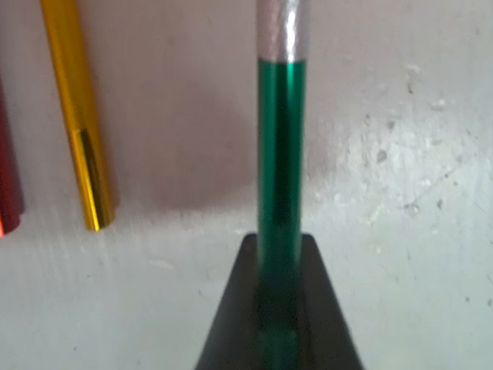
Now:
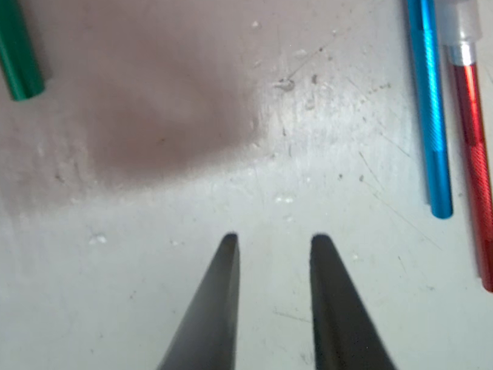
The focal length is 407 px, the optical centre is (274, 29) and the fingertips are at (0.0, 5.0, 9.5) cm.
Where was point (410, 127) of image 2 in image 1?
out of view
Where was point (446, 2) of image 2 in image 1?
out of view
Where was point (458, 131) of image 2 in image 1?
out of view
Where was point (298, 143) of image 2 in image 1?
[423, 266]
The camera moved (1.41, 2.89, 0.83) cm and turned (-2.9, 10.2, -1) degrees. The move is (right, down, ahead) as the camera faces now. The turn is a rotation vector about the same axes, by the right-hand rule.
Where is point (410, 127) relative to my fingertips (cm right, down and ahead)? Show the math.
Same point in image 1: out of view, so can't triangulate
Depth ≈ 13.4 cm
Right of the camera ≈ 4.5 cm
Down from the camera ≈ 3.0 cm
From the fingertips = (right, down, depth) − fingertips = (4.5, 3.0, 13.4) − (0.0, 5.0, 9.5) = (4.5, -2.0, 3.9) cm
Between the fingers? no
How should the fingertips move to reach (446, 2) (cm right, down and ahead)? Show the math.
Same point in image 1: out of view, so can't triangulate
Depth ≈ 11.6 cm
Right of the camera = (x − centre x) × depth ÷ focal length = (446 − 274) × 11.6 ÷ 407 = 4.9 cm
Down from the camera = (y − centre y) × depth ÷ focal length = (2 − 29) × 11.6 ÷ 407 = -0.8 cm
From the fingertips = (right, down, depth) − fingertips = (4.9, -0.8, 11.6) − (0.0, 5.0, 9.5) = (4.9, -5.8, 2.1) cm
Between the fingers? no
